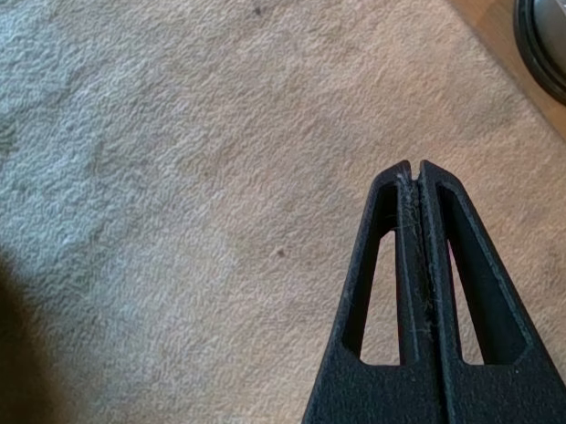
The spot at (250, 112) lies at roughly 700 mm from the camera.
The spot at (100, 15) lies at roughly 733 mm from the camera.
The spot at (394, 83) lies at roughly 686 mm from the camera.
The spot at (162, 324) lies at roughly 685 mm from the camera.
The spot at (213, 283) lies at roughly 684 mm from the camera.
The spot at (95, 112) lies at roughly 720 mm from the camera.
